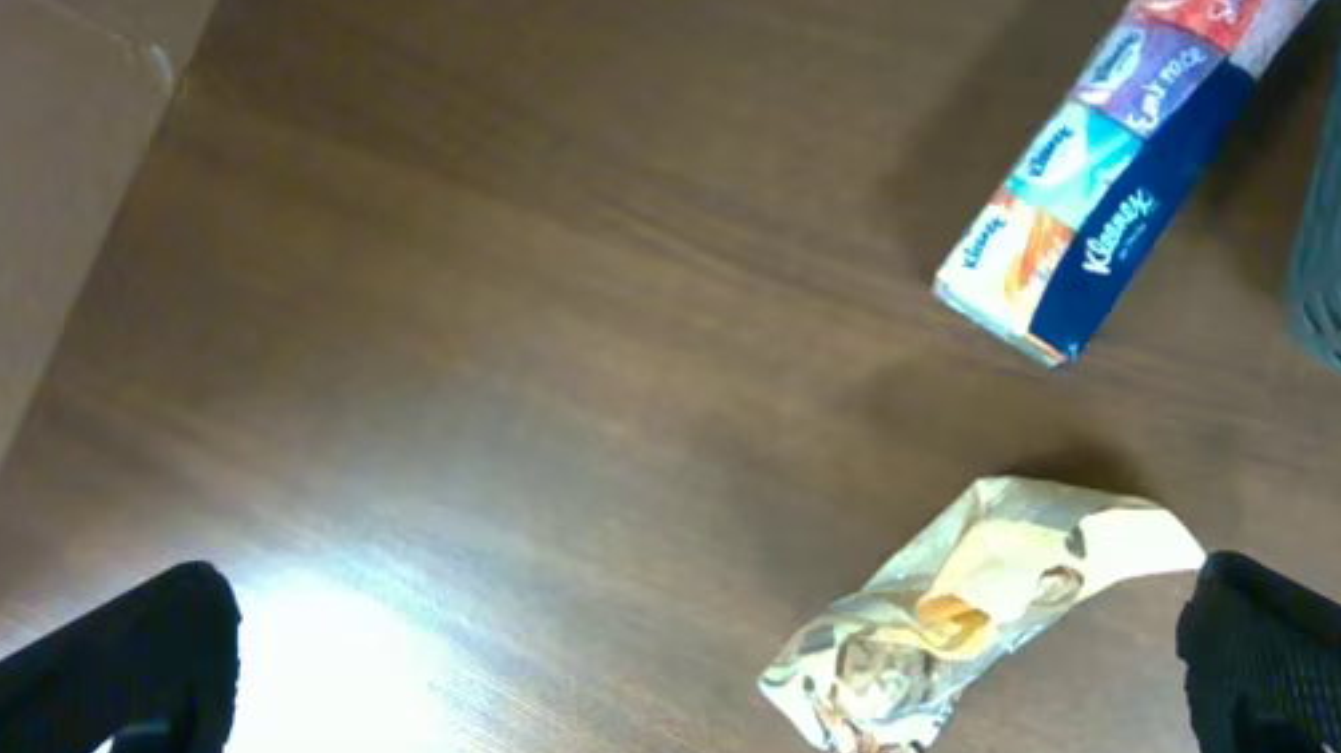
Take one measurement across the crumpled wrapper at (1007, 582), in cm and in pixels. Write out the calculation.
True span ≈ 17.5 cm
Endpoints: (802, 736), (1125, 495)
Span in pixels = √((1125 - 802)² + (736 - 495)²) = 403 px
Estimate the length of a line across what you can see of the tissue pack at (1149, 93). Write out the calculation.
True span ≈ 6.8 cm
Endpoints: (1093, 54), (1216, 139)
Span in pixels = √((1216 - 1093)² + (139 - 54)²) = 150 px
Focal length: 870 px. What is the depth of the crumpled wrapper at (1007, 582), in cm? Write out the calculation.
Distance from the camera = focal length · true span / span in pixels = 870 · 17.5 / 403 = 37.8 cm
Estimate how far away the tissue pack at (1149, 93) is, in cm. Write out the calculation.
Distance from the camera = focal length · true span / span in pixels = 870 · 6.8 / 150 = 39.4 cm
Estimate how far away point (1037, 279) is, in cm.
39.2
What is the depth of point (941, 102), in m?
0.476
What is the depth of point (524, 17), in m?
0.527
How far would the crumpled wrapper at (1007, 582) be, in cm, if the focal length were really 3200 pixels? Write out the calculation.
Distance from the camera = focal length · true span / span in pixels = 3200 · 17.5 / 403 = 139.0 cm
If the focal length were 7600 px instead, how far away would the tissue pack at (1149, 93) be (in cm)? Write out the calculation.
Distance from the camera = focal length · true span / span in pixels = 7600 · 6.8 / 150 = 344.5 cm
